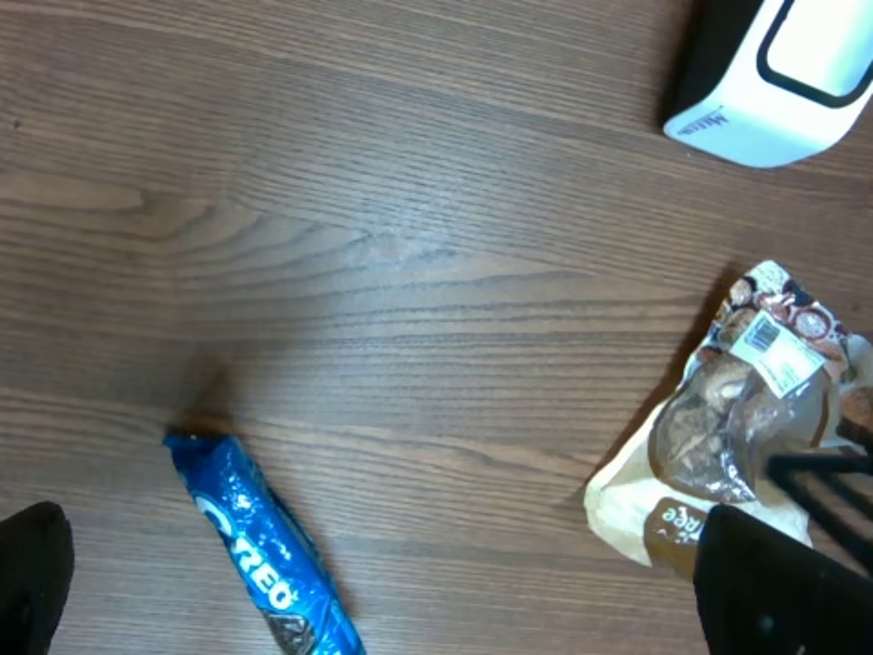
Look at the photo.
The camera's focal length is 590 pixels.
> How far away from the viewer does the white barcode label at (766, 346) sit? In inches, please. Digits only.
15.4
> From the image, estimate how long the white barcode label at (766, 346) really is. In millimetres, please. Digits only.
53
